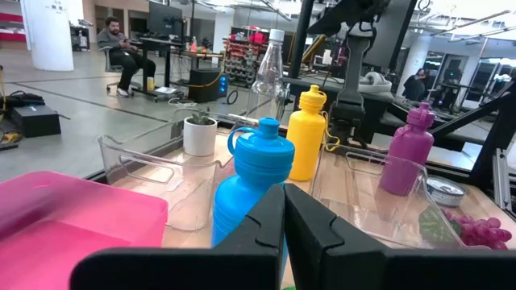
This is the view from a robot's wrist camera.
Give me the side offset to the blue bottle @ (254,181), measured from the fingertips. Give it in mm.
15 left
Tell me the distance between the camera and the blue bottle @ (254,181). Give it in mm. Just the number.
192
